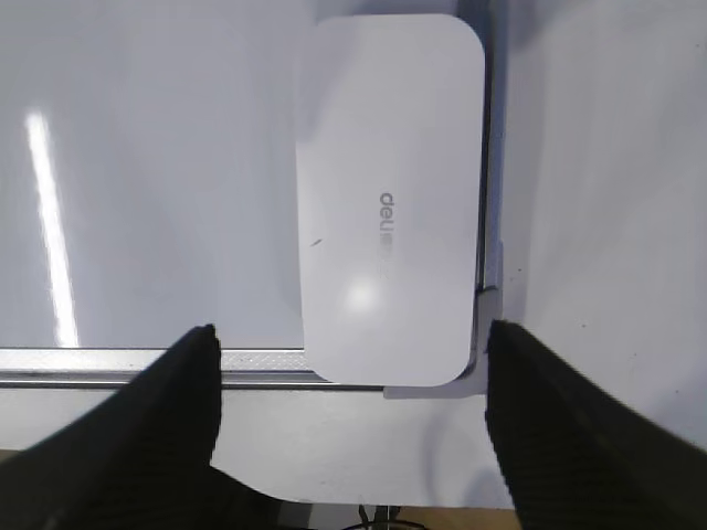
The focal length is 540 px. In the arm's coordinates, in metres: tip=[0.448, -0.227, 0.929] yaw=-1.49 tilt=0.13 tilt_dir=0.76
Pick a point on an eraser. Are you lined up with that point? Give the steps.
Eraser: pixel (389, 199)
Where the gripper would land: (363, 252)
Gap right in the image ≈ 0.009 m
Gap up in the image ≈ 0.018 m
Image right, in the arm's axes = (cos(yaw), sin(yaw)) = (cos(-1.49), sin(-1.49)) = (0.081, -0.997)
Image up, in the arm's axes = (-sin(yaw), cos(yaw)) = (0.997, 0.081)
Move = gap right * image right + gap up * image up = 0.009 * (0.081, -0.997) + 0.018 * (0.997, 0.081) = (0.019, -0.008) m
New position = tip + move = (0.448, -0.227) + (0.019, -0.008) = (0.467, -0.235) m
Distance to move = sqrt(0.019^2 + (-0.008)^2) = 0.021 m
Lined up (within 0.02 m)? 0.021 >= 0.02, so no
